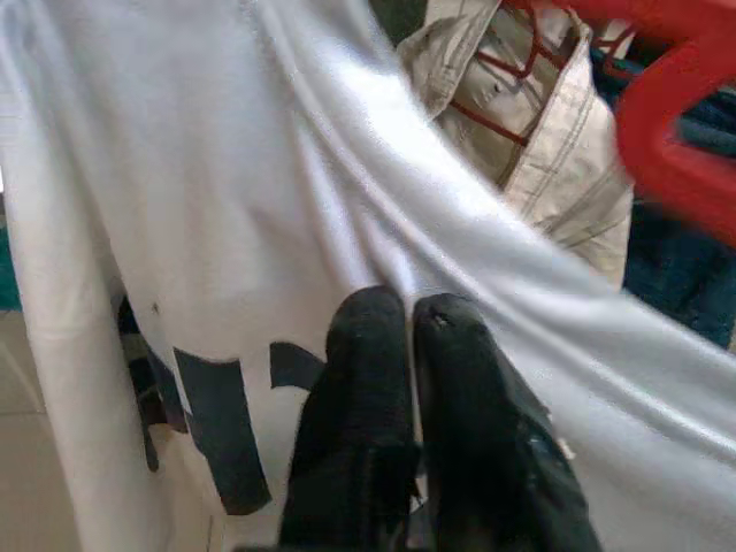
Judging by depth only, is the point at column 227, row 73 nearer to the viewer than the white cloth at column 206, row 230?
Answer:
yes
